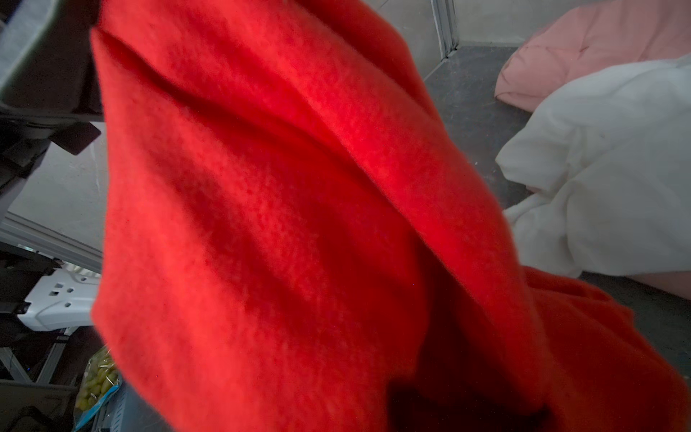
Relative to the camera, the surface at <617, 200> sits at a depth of 21.7 centimeters.
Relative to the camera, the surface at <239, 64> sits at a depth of 5.7 centimeters.
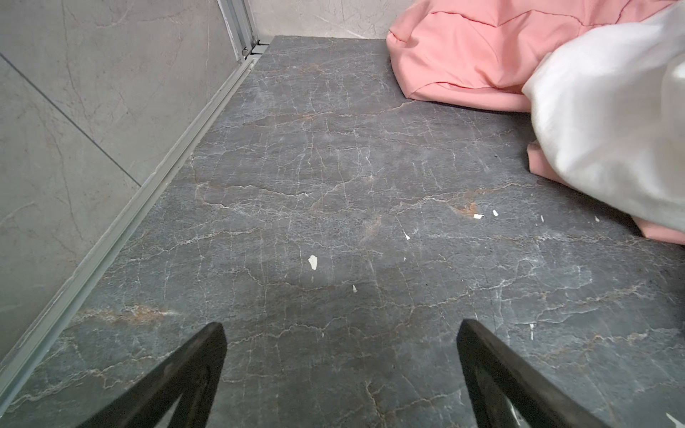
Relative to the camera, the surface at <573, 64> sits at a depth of 19.5 centimeters.
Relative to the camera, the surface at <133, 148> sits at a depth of 26.6 centimeters.
